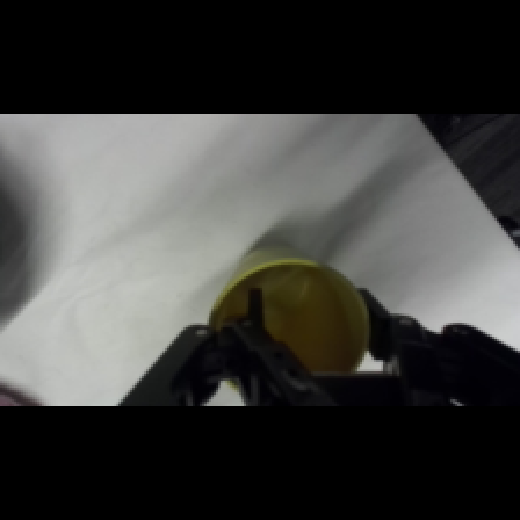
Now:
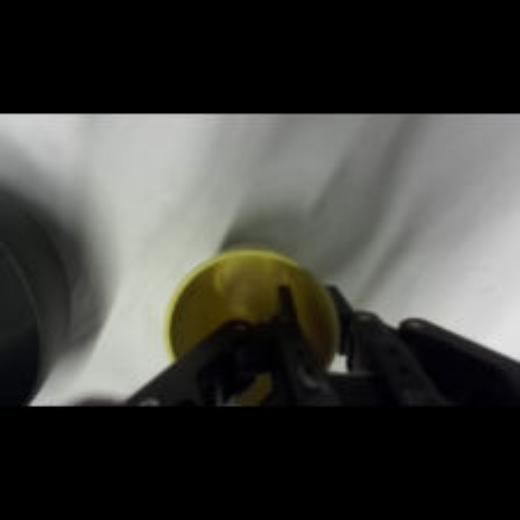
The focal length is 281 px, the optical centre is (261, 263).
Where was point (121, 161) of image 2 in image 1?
[90, 172]
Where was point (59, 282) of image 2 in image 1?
out of view
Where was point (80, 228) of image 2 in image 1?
[27, 218]
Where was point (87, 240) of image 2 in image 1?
[30, 231]
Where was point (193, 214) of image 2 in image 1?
[145, 242]
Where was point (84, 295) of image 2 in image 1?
[10, 282]
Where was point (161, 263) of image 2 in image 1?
[99, 275]
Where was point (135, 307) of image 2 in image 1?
[60, 307]
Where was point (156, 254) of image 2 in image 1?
[97, 265]
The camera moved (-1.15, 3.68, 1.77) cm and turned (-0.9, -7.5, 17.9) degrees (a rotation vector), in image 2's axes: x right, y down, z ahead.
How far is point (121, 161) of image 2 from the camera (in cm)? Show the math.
In image 1: (90, 172)
Lens distortion: small
Without the rotation = (90, 172) rotated by (0.9, 7.5, -17.9) degrees = (118, 222)
Disparity in y = 222 - 161 = 61 px
Pixels from centre = 222 - 263 = -41 px
Depth = (focal length × move down - pixels from centre × move ahead) / disparity = (281 × 3.68 - (-41) × 1.77) / 61 = (1034.08 - (-72.57)) / 61 = 1106.65 / 61 = 18.1 cm
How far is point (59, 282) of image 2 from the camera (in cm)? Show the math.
In image 1: out of view, so can't triangulate
Depth ≈ 18.2 cm
